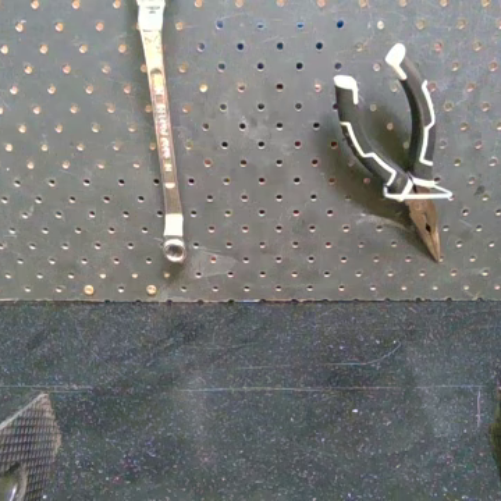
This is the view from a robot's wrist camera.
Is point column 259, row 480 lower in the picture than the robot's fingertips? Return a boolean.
True
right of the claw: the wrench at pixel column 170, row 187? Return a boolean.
False
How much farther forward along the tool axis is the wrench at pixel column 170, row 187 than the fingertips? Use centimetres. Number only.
24.9
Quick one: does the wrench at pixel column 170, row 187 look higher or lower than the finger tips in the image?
Higher
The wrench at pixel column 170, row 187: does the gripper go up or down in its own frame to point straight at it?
down
